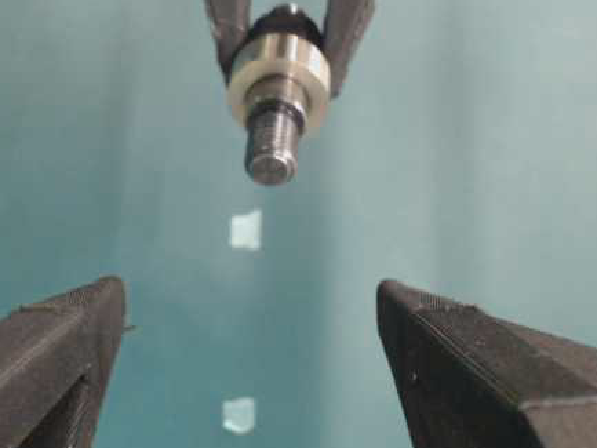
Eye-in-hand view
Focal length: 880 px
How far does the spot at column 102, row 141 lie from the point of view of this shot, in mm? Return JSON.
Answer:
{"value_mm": 331}
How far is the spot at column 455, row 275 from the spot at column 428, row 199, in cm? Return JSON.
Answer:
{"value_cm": 3.4}
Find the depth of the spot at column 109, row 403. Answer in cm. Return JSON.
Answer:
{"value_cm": 27.5}
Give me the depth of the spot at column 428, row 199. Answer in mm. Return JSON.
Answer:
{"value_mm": 332}
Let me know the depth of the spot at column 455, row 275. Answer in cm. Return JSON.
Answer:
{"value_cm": 31.4}
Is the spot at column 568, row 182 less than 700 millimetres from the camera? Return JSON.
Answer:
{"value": true}
